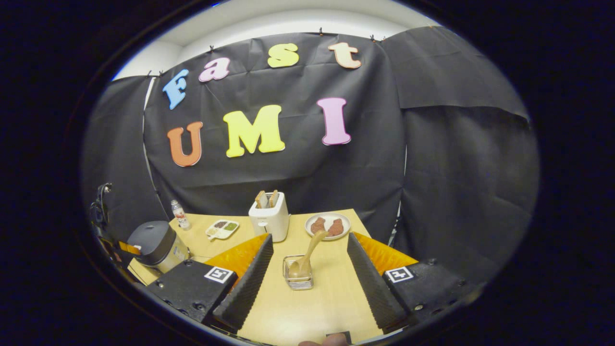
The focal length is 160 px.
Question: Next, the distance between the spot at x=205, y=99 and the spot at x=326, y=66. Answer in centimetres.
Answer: 81.3

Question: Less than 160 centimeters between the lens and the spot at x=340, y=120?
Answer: yes

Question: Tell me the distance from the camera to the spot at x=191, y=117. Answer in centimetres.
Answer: 71.4

